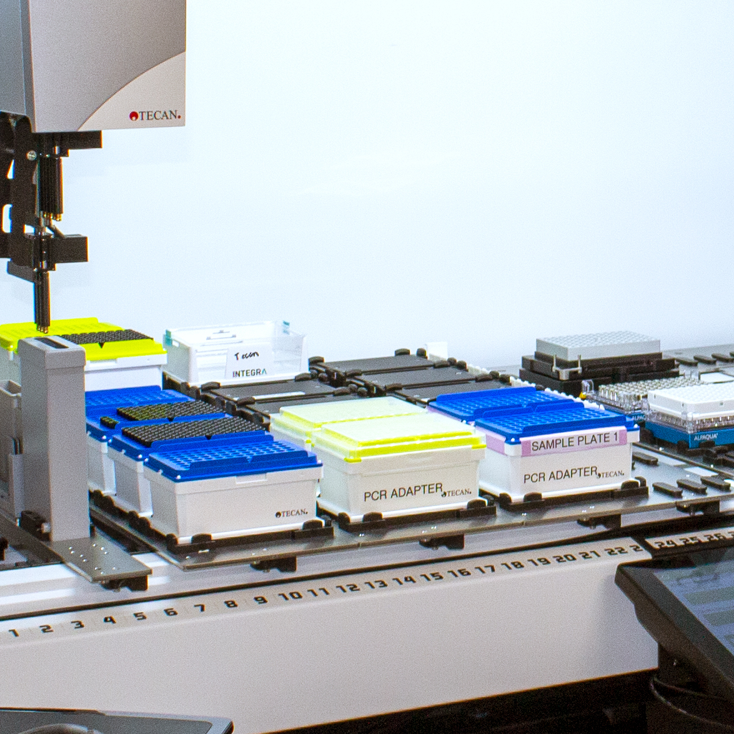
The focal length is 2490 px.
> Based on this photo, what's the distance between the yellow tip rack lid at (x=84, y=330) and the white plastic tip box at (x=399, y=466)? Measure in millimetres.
roughly 409 millimetres
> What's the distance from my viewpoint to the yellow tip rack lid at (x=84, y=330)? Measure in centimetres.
Depth: 201.3 centimetres.
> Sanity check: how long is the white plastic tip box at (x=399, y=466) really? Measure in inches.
About 4.5 inches, I think.
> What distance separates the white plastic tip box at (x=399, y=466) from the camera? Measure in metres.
Around 1.744 metres.
